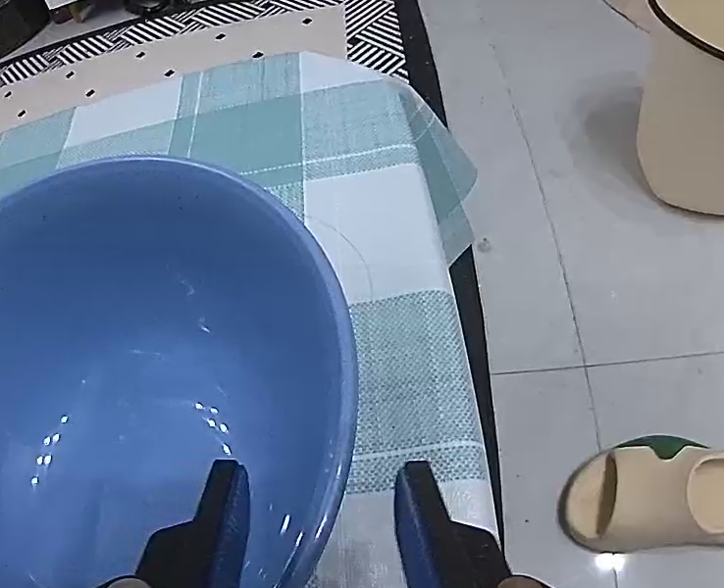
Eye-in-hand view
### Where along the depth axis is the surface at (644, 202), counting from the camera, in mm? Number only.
924

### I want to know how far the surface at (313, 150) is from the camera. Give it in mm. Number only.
323

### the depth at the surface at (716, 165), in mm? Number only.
792

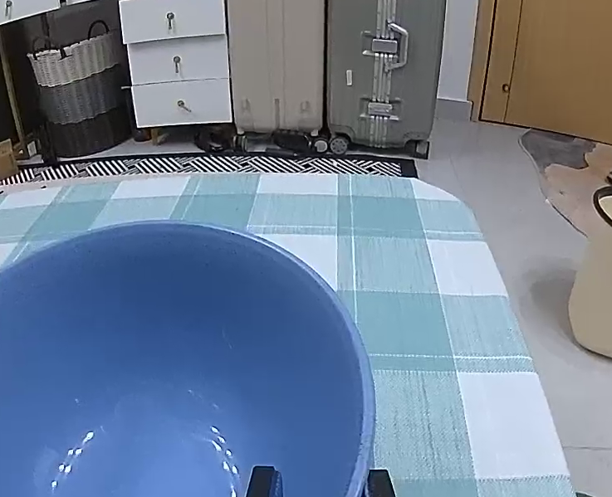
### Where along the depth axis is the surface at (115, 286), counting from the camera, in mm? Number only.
208

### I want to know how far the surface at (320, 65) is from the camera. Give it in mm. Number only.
1734

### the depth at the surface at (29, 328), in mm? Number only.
196

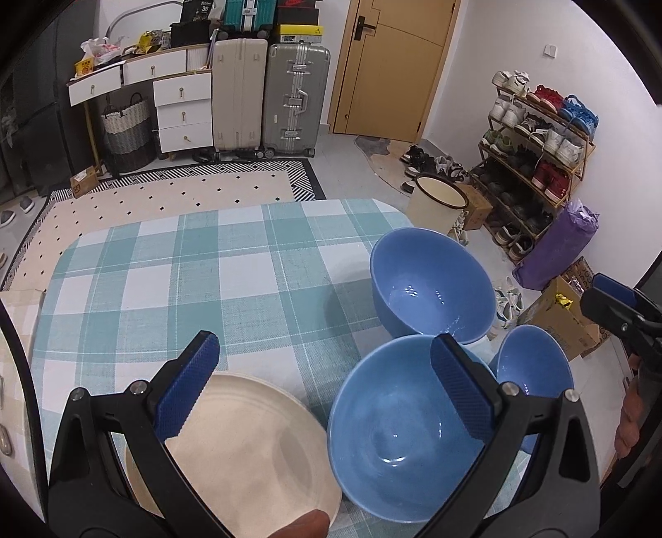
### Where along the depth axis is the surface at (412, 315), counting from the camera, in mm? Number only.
364

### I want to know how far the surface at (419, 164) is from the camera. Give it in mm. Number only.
2014

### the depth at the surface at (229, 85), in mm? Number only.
1280

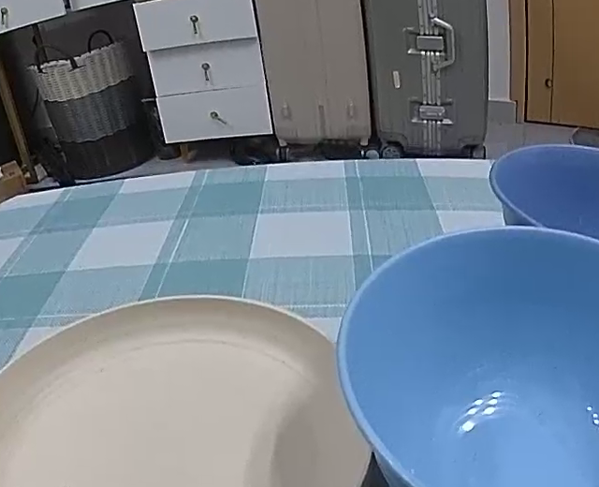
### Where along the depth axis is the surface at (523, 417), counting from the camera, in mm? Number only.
278

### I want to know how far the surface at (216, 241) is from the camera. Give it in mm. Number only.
500

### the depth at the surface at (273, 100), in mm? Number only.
1911

